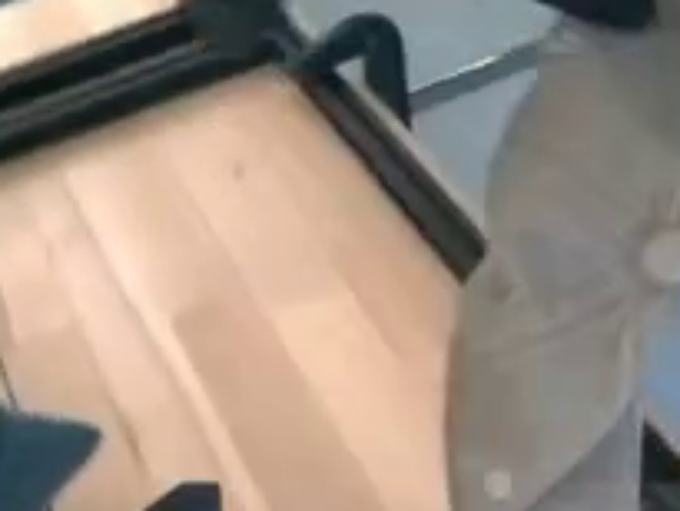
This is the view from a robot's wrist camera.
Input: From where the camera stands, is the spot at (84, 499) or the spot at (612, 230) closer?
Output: Going with the spot at (612, 230).
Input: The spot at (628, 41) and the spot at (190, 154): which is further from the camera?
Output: It would be the spot at (190, 154).
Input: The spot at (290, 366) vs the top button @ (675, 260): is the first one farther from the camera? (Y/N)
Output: Y
